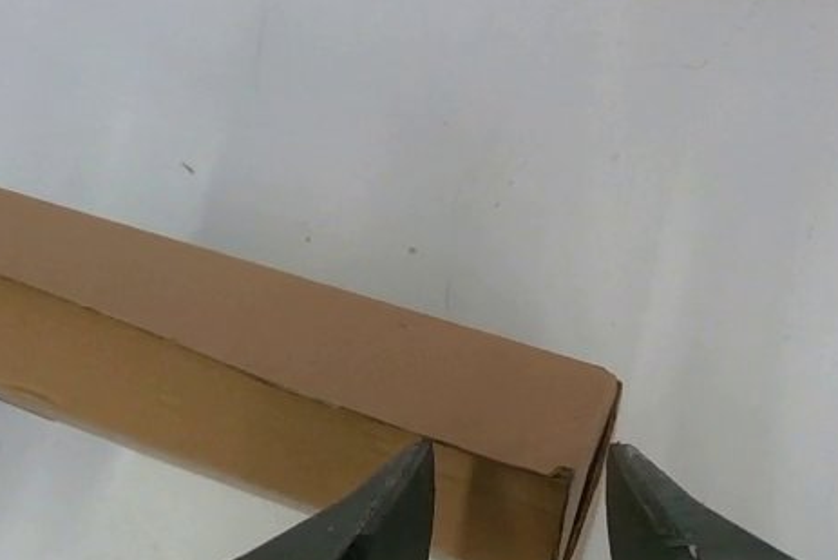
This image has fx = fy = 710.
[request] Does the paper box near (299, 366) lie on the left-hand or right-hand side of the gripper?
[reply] Left.
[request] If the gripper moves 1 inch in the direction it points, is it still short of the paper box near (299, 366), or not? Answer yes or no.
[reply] Yes.
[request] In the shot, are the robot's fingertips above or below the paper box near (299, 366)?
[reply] Below.
